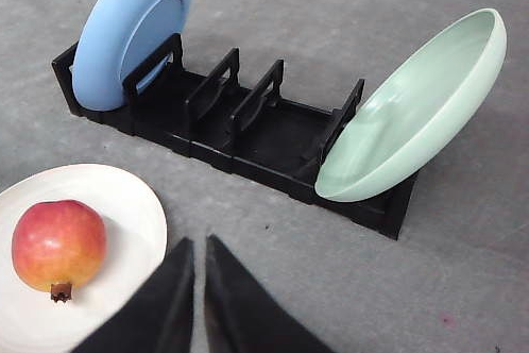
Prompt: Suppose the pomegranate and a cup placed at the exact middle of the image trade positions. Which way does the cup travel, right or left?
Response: left

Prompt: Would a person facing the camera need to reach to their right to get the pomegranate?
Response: yes

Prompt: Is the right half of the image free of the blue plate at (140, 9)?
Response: yes

